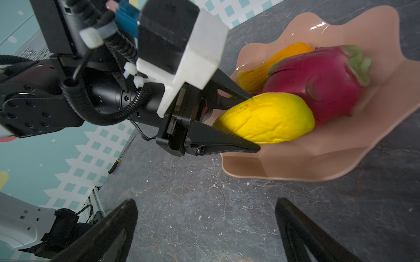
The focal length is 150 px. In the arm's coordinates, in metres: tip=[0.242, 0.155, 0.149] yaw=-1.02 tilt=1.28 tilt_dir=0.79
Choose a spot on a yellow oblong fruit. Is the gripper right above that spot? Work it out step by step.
Yellow oblong fruit: pixel (266, 117)
Spot straight below the gripper: (277, 234)
Gap right in the picture ≈ 0.049 m (as if seen from straight overhead; perspective puts the point's pixel left of the landing spot)
Gap up in the picture ≈ 0.070 m
Picture right, in the arm's axes = (cos(yaw), sin(yaw)) = (cos(-1.02), sin(-1.02)) = (0.523, -0.852)
Picture up, in the arm's axes = (-sin(yaw), cos(yaw)) = (0.852, 0.523)
Move = gap right × picture right + gap up × picture up = 0.049 × (0.523, -0.852) + 0.070 × (0.852, 0.523) = (0.085, -0.005) m
Target = tip + move = (0.242, 0.155) + (0.085, -0.005) = (0.327, 0.150) m
Distance to move = √(0.085² + (-0.005)²) = 0.085 m
Lined up (within 0.02 m)? 0.085 ≥ 0.02, so no
